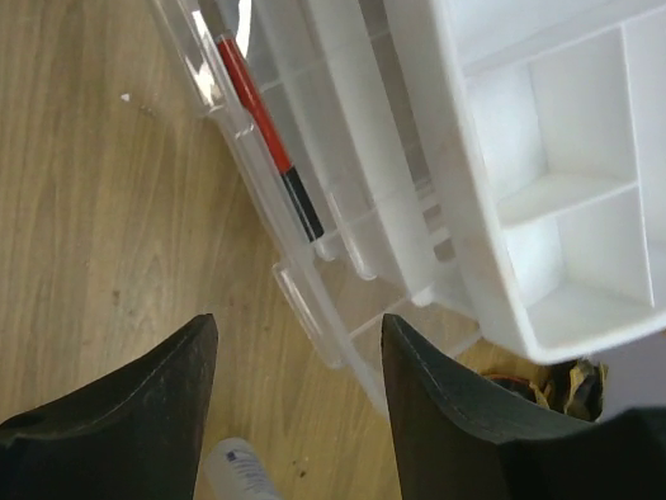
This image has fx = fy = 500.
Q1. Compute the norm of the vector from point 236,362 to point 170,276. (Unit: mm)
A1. 93 mm

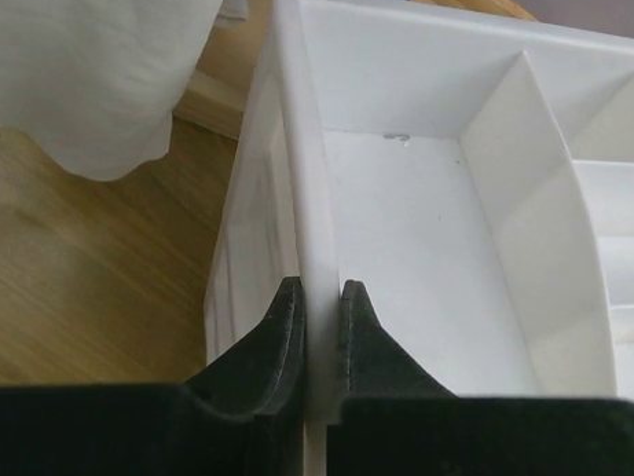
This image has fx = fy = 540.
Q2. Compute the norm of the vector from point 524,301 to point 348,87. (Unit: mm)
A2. 116 mm

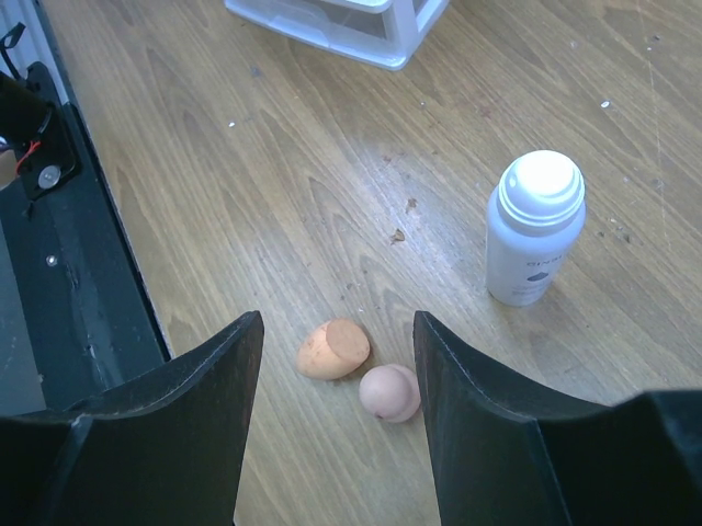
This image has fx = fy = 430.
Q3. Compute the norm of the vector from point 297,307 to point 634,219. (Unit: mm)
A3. 256 mm

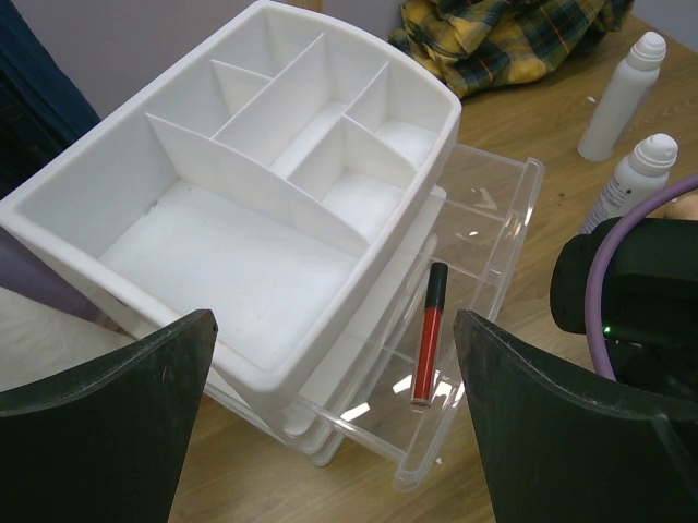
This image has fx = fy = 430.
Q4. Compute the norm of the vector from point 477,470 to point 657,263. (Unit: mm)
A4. 254 mm

